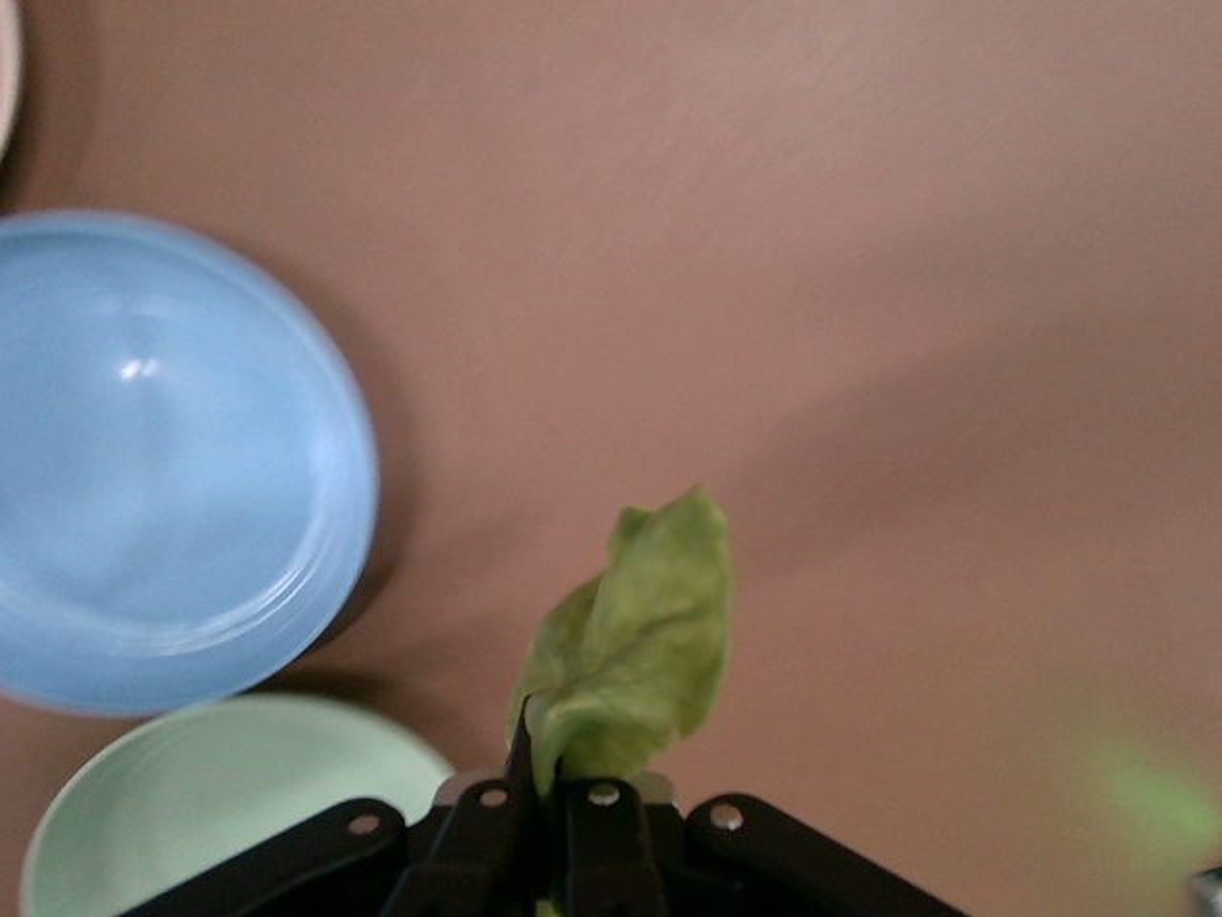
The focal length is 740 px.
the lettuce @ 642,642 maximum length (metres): 0.065
